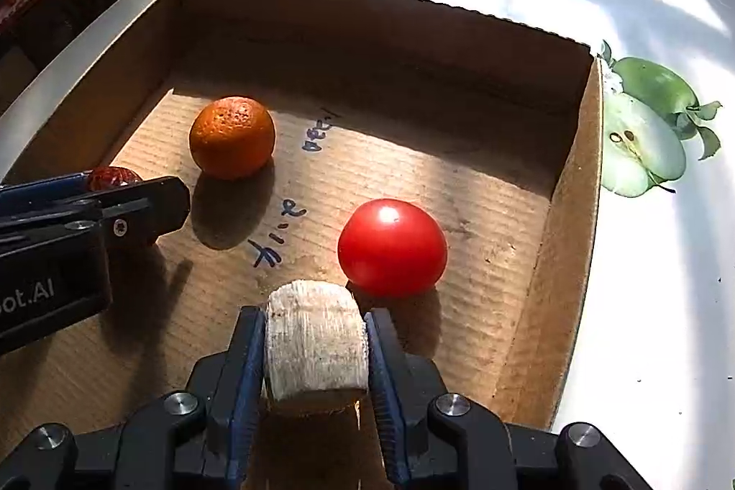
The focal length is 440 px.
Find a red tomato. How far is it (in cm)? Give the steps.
Pixel: (394, 252)
Edge pixels: (338, 247), (446, 247)
Size in the image = 446 - 338 = 108 px
Actual size ≈ 3.2 cm
Depth = focal length · actual size / size in the image = 440 · 3.2 / 108 = 13.0 cm
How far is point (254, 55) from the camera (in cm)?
20.7
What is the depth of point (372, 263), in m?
0.122
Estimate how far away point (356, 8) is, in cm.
17.0
